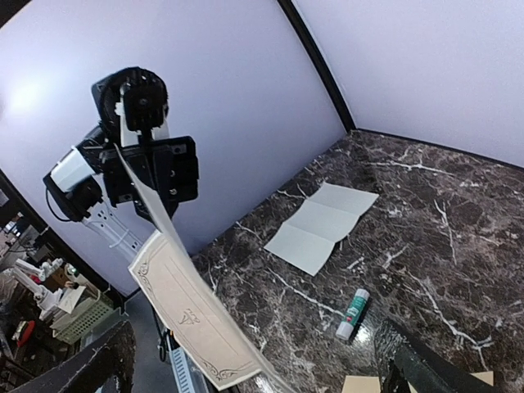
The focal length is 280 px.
Prompt: How far are you from the green-and-white glue stick at x=354, y=311? Measure from the fingertips.
(A) 21.7 cm
(B) 38.2 cm
Response: B

